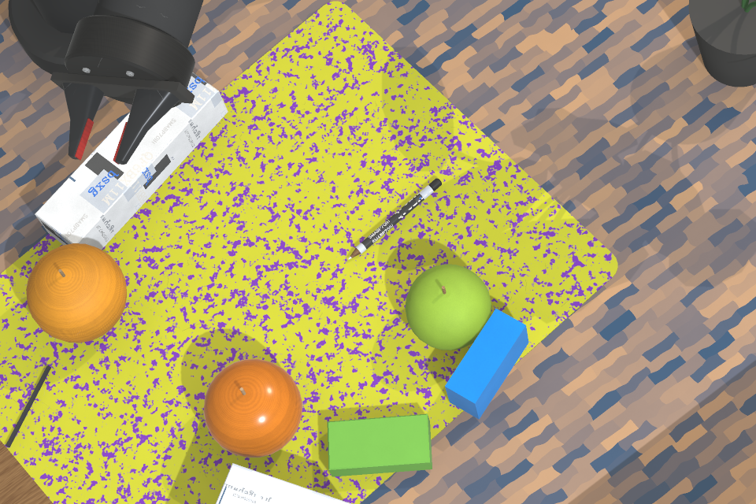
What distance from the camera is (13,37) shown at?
5.301ft

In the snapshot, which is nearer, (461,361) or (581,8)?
(461,361)

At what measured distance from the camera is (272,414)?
1381 millimetres

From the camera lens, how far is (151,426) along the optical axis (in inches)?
57.32

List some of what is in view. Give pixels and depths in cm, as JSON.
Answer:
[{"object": "block", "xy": [379, 445], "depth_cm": 140.4}]

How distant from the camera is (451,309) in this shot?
139.8 cm

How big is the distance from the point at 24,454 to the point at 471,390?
35.8cm

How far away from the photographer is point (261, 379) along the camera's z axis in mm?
1388

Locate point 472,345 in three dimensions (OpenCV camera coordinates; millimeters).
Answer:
(71, 71, 1407)

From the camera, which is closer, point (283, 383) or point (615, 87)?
point (283, 383)

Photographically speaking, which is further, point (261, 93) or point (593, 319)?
point (261, 93)

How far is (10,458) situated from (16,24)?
1009mm

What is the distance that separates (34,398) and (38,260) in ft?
0.396

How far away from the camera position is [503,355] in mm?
1401

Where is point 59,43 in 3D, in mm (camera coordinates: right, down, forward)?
(-268, -176, 1566)

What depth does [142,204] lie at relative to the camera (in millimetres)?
1532

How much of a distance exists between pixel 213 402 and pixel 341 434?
0.101 m

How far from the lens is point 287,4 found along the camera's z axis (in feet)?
5.226
